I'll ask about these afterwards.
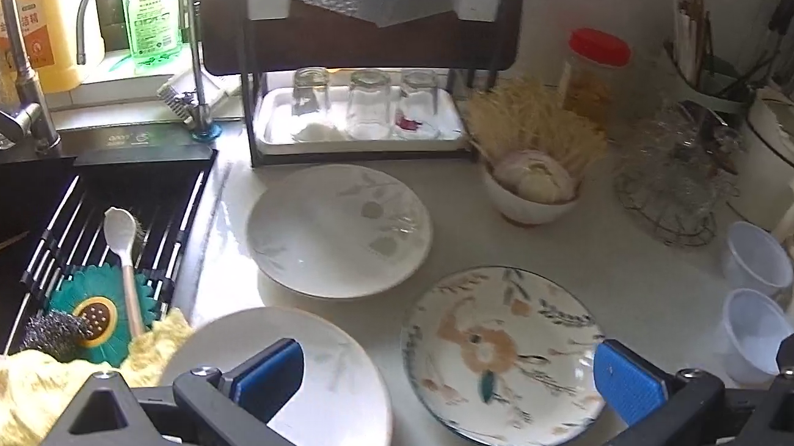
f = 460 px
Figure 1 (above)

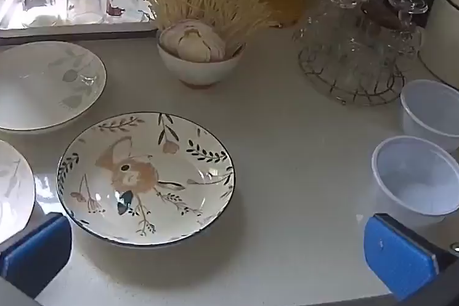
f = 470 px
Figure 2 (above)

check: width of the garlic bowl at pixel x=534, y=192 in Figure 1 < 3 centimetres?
No.
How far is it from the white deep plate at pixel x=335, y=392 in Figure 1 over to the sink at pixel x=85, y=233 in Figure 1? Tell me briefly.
It comes to 46.5 centimetres.
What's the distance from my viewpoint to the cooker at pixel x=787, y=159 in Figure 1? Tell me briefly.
53.4 centimetres.
